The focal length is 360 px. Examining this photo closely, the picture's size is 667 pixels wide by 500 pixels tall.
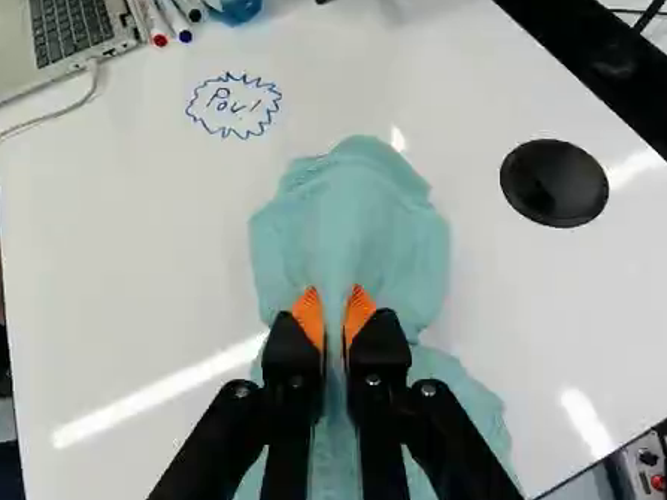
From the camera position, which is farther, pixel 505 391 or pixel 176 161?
pixel 176 161

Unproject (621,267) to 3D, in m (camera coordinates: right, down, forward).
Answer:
(0.229, 0.014, 0.283)

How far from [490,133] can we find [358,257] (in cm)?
24.3

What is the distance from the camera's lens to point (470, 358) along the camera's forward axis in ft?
0.89

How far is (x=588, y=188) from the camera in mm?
308

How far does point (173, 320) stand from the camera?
30.2 centimetres

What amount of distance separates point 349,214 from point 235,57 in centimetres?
33.6

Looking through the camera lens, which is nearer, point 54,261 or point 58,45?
point 54,261

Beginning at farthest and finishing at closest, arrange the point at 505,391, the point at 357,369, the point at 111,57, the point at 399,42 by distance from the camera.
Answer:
the point at 111,57 → the point at 399,42 → the point at 505,391 → the point at 357,369

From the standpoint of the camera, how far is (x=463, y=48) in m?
0.38

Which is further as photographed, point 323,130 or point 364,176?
point 323,130

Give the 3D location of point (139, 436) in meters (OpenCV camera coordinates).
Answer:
(-0.147, 0.142, 0.273)

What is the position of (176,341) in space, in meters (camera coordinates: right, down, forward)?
(-0.130, 0.075, 0.296)

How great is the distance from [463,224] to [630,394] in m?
0.17

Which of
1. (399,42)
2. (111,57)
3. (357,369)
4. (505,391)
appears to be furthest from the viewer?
(111,57)

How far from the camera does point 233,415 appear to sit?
115 millimetres

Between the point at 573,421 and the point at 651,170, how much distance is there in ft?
0.75

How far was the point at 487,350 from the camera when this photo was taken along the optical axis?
27.2 cm

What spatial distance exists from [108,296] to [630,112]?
553mm

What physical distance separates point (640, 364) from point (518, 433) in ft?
0.34

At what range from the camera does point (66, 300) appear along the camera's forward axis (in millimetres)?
318

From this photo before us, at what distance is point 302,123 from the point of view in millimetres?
366

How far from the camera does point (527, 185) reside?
31.5 cm
